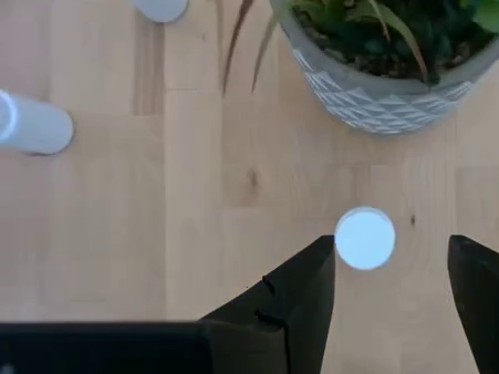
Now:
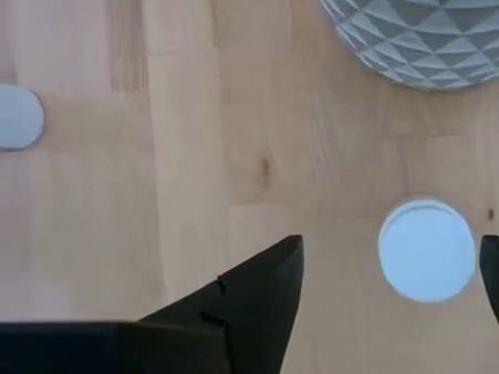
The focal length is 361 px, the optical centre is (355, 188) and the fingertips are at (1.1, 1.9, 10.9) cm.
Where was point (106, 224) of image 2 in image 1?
[120, 218]
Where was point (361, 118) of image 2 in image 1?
[326, 150]
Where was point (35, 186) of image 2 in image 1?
[59, 185]
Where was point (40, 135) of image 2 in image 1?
[67, 144]
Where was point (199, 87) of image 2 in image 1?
[205, 119]
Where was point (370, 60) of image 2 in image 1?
[335, 114]
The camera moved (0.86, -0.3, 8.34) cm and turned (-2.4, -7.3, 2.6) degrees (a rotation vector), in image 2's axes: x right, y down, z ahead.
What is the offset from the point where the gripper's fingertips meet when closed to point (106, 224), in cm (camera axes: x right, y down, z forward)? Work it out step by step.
Match in image 1: (120, 218)
Lens distortion: small
Corrected for the turn = (120, 218) rotated by (2.4, 7.3, -2.6) degrees = (182, 210)
Shift in x = 182 - 106 = 76 px
Pixels from centre = 182 - 355 = -173 px
Depth = (focal length · move right - pixels from centre · move ahead) / shift = (361 · 0.86 - (-173) · 8.34) / 76 = (310.46 - (-1442.82)) / 76 = 1753.28 / 76 = 23.1 cm
Right of the camera ≈ -16.2 cm
Down from the camera ≈ 2.3 cm
From the fingertips = (right, down, depth) - fingertips = (-16.2, 2.3, 23.1) - (1.1, 1.9, 10.9) = (-17.3, 0.4, 12.2) cm
Between the fingers? no
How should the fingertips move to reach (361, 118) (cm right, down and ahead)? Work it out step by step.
Match in image 1: (326, 150)
Lens distortion: small
Corrected for the turn = (326, 150) rotated by (2.4, 7.3, -2.6) degrees = (370, 135)
Shift in y = 135 - 118 = 17 px
Pixels from centre = 135 - 188 = -53 px
Depth = (focal length · move down - pixels from centre · move ahead) / shift = (361 · (-0.3) - (-53) · 8.34) / 17 = (-108.3 - (-442.02)) / 17 = 333.72 / 17 = 19.6 cm
Right of the camera = (x - centre x) · depth / focal length = (361 - 355) · 19.6 / 361 = 0.3 cm
Down from the camera = (y - centre y) · depth / focal length = (118 - 188) · 19.6 / 361 = -3.8 cm
From the fingertips = (right, down, depth) - fingertips = (0.3, -3.8, 19.6) - (1.1, 1.9, 10.9) = (-0.8, -5.7, 8.7) cm
Between the fingers? no
